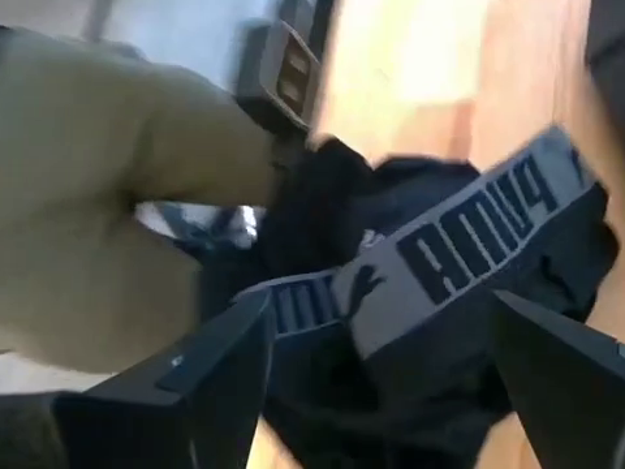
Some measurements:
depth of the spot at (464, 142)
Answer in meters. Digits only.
0.211

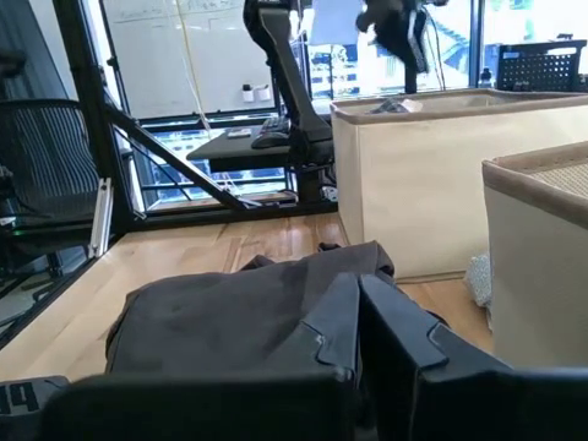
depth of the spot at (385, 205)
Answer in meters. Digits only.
0.465

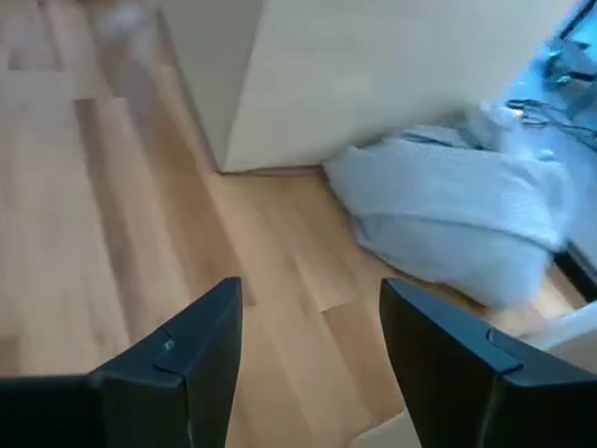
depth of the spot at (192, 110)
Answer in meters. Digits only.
0.390

